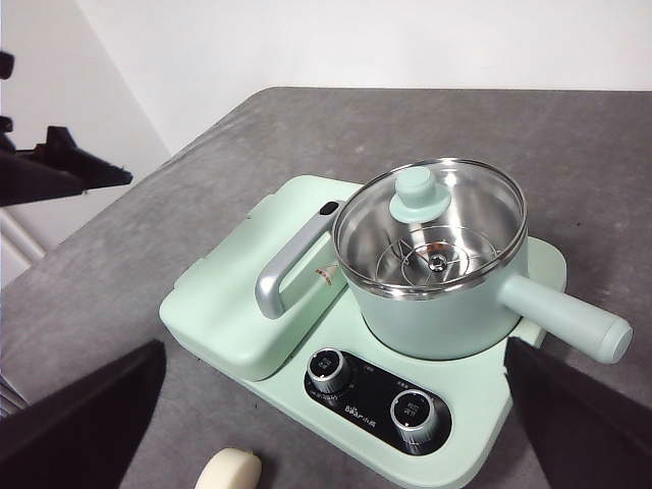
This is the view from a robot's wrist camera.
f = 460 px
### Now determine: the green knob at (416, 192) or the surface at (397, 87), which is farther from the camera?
The surface at (397, 87)

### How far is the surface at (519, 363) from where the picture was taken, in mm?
112 mm

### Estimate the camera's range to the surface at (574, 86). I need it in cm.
69.8 cm

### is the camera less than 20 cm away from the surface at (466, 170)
No

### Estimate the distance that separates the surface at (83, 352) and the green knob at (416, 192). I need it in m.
0.501 m

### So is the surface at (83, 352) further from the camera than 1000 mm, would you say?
No

